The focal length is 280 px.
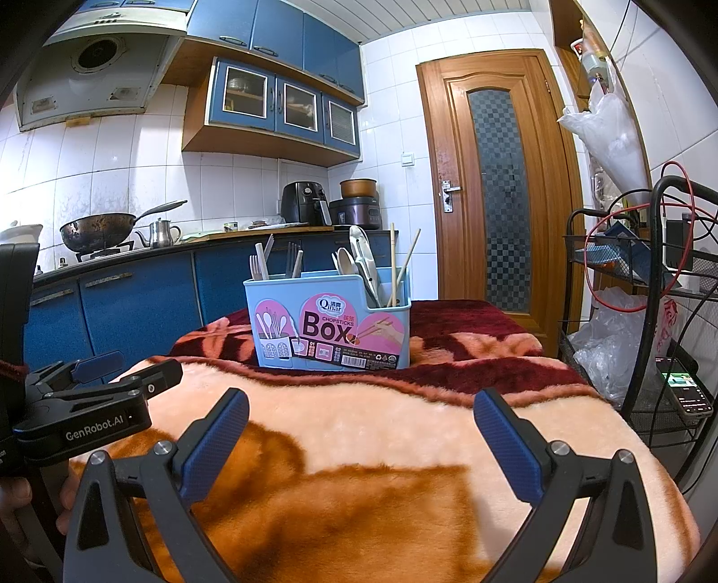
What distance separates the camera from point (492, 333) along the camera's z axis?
14.22 inches

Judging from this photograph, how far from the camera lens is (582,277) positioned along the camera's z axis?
3.530 ft

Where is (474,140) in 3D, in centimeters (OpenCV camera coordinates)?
(61.6, -92.1, 117.8)

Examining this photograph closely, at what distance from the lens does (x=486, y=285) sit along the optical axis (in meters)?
1.39

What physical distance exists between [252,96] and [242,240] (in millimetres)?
798

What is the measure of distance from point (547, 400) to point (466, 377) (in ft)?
0.28

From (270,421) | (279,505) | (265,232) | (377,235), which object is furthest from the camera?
(377,235)

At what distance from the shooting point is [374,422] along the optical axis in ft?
0.67

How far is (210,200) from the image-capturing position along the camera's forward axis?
1.17 metres

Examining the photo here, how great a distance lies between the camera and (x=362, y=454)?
0.552 ft

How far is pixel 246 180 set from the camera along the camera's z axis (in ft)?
4.34

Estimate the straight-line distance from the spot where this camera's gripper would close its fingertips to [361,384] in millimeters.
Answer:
138

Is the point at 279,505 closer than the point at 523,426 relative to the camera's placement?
No

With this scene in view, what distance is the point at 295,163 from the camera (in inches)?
62.21

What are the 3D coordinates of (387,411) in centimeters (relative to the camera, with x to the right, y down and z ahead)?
(2.2, 8.2, 21.7)

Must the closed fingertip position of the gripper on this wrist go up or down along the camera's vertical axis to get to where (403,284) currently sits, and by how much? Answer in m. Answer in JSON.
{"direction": "up", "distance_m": 0.069}

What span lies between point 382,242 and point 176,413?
58.68 inches

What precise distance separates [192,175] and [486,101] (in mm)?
1610

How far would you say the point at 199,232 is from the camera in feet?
3.78

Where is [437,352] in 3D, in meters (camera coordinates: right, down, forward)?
(0.099, 0.052, 0.339)

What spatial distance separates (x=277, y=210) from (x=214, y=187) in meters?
0.43

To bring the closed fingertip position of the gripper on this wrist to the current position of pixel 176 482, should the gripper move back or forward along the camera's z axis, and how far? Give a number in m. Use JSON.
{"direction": "back", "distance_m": 0.076}

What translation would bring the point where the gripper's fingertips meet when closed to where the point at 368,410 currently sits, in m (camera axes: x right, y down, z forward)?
(0.006, 0.046, 0.091)

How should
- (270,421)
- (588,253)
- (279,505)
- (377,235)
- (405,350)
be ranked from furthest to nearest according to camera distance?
(377,235) → (588,253) → (405,350) → (270,421) → (279,505)

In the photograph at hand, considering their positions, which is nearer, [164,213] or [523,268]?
[164,213]

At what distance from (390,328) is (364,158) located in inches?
67.69
